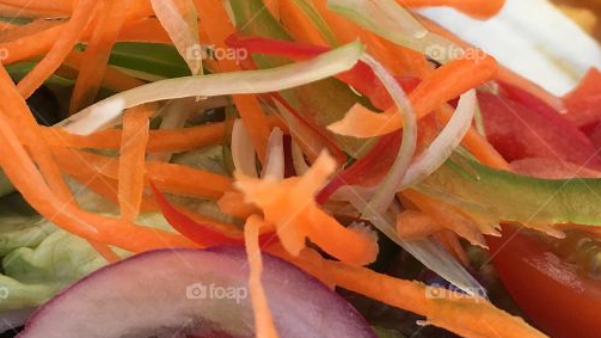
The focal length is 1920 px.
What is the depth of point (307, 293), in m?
0.28
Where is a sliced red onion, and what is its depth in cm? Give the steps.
Location: (194, 312)
Edge pixels: (23, 331), (372, 331)
Size in the image = 372 − 23 = 349 px
True size ≈ 5.1 cm
Distance from the camera = focal length × true size / size in the image = 1920 × 5.1 / 349 = 28.1 cm
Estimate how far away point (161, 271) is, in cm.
28.0
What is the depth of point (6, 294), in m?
0.29
